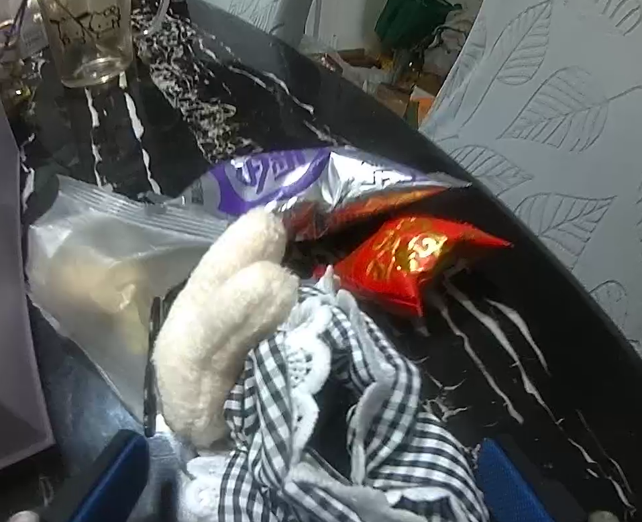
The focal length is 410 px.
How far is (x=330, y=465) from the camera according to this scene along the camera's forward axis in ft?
0.24

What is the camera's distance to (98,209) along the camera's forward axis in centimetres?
13.6

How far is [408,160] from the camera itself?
0.817 feet

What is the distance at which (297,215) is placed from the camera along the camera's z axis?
158 millimetres

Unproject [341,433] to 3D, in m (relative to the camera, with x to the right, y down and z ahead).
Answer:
(0.004, 0.035, 0.078)

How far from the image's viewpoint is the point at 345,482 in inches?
2.81

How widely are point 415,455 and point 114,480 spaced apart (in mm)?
71

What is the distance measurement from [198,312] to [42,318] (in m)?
0.11

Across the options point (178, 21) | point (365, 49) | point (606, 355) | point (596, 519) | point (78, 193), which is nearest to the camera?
point (596, 519)

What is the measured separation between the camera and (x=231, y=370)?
0.301 feet

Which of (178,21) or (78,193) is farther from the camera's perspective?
(178,21)

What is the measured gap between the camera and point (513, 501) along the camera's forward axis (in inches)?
3.10

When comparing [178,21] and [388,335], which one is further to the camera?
[178,21]

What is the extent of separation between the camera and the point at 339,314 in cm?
9.1

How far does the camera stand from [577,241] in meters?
0.37

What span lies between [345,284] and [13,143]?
9.66 inches

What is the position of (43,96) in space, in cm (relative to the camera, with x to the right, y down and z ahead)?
(-25.3, -16.4, 29.7)

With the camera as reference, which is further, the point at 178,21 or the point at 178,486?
the point at 178,21

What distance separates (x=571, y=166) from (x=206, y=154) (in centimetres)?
36.5

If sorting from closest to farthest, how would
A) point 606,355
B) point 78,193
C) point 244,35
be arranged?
point 78,193 < point 606,355 < point 244,35

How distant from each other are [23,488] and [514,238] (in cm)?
25.8

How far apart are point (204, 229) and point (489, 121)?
0.42m

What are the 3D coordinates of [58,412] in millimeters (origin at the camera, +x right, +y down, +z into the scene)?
(-98, 53, 123)
